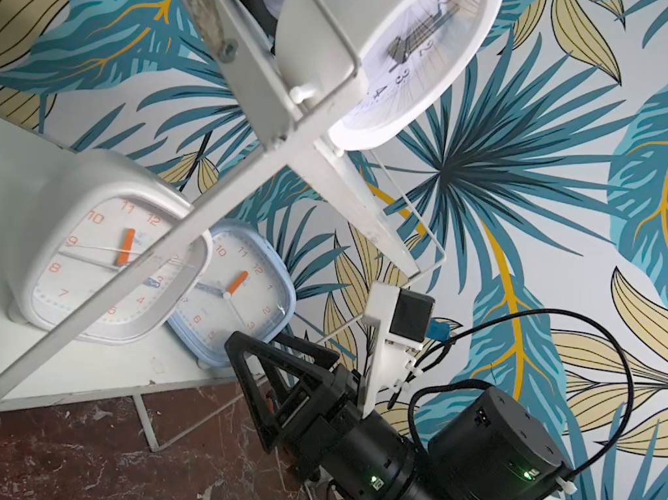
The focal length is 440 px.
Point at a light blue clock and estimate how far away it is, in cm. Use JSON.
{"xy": [243, 298], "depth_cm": 34.5}
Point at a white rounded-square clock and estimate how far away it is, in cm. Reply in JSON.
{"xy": [104, 209], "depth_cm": 21.1}
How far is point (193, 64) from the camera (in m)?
0.712
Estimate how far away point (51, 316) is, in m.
0.233
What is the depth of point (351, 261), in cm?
87.4
